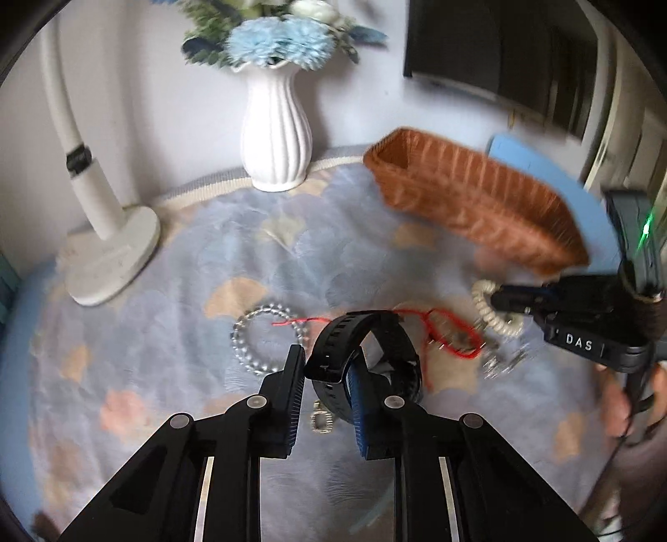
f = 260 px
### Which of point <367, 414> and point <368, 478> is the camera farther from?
point <368, 478>

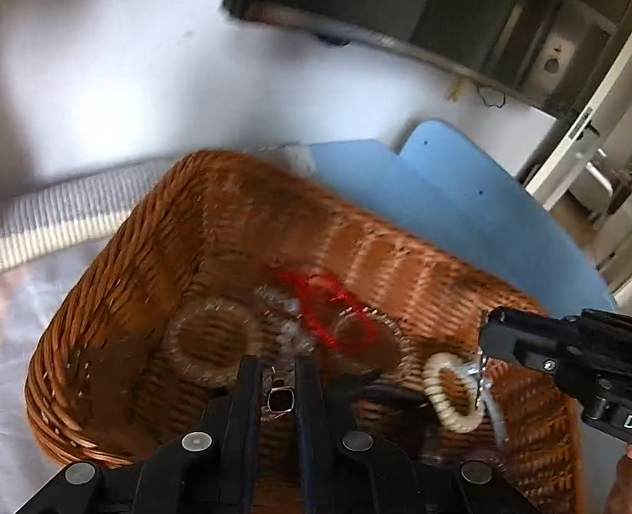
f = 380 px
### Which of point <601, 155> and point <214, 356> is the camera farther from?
point <601, 155>

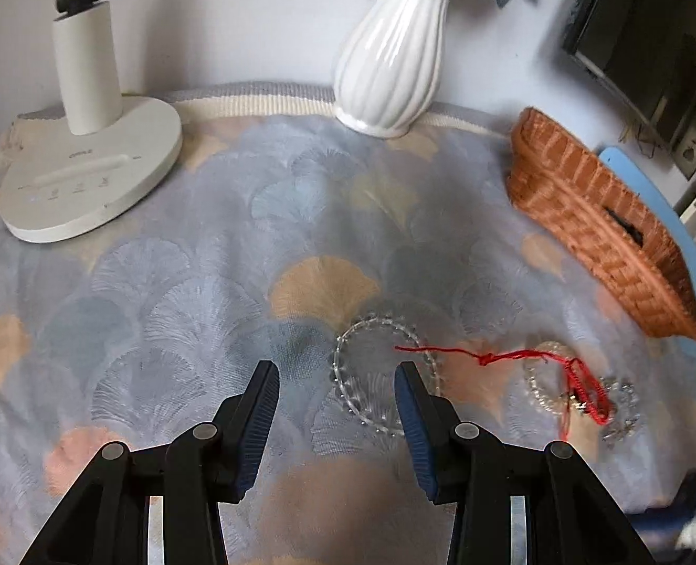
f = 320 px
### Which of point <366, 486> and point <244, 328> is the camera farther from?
point <244, 328>

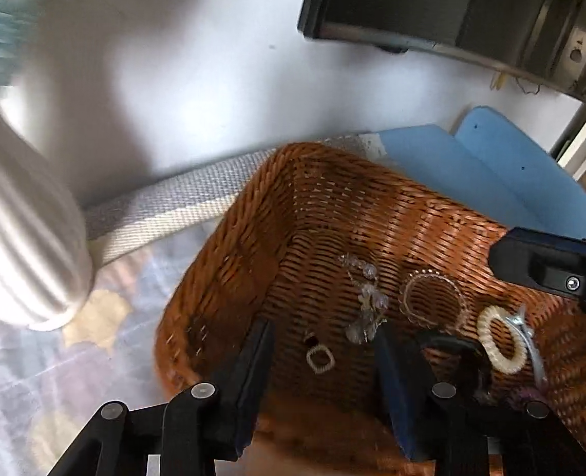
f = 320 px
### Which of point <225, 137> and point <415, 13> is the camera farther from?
point <225, 137>

